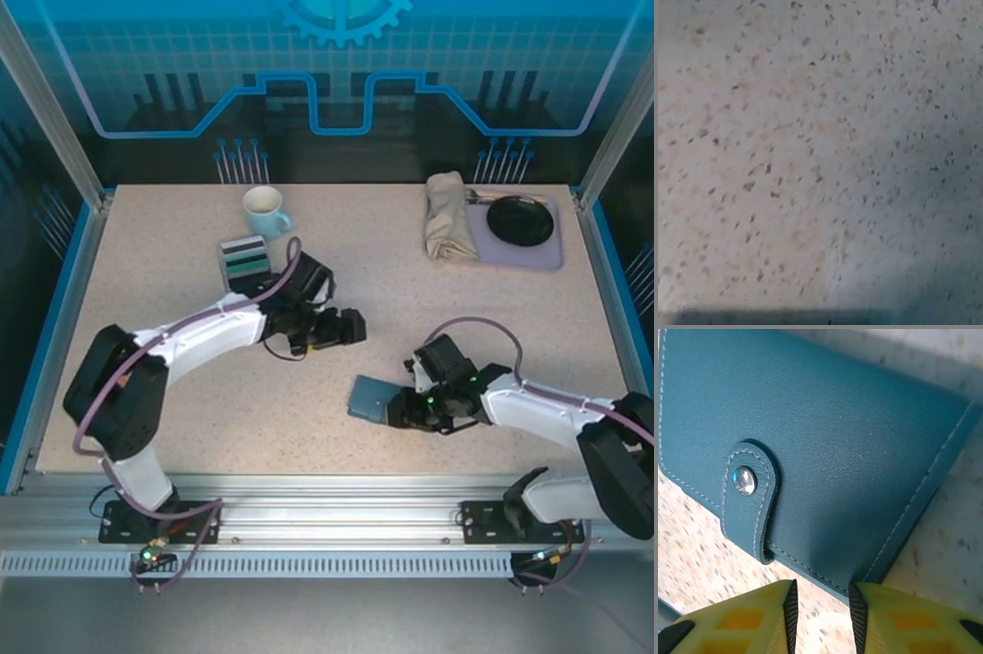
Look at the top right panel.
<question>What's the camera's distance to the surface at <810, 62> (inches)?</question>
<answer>8.0 inches</answer>
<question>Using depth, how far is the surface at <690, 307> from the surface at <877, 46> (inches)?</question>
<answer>4.7 inches</answer>
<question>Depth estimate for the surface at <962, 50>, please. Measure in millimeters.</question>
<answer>258 millimeters</answer>
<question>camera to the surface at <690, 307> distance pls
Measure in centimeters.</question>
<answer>18.4 centimeters</answer>
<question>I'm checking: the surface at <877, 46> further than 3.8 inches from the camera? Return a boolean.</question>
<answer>True</answer>
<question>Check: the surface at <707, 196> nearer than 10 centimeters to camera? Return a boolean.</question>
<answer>False</answer>
